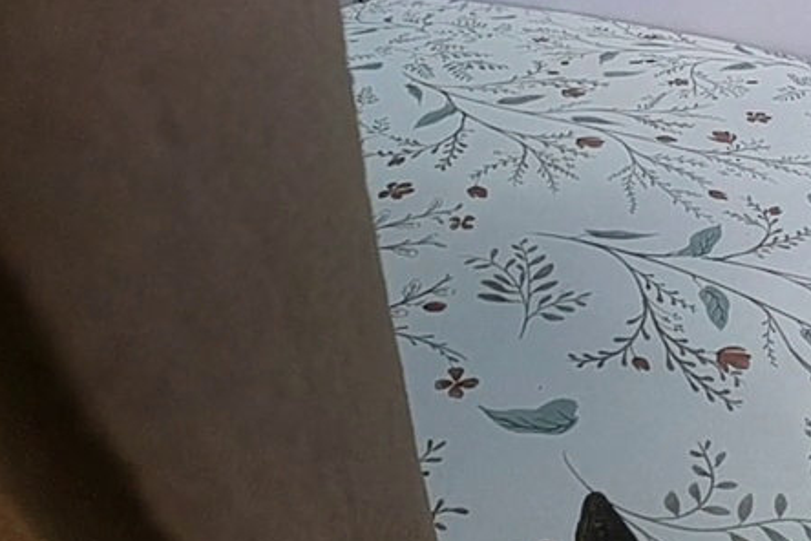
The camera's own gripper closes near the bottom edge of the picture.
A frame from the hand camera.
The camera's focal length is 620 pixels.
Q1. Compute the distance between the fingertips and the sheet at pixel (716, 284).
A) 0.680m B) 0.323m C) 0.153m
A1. C)

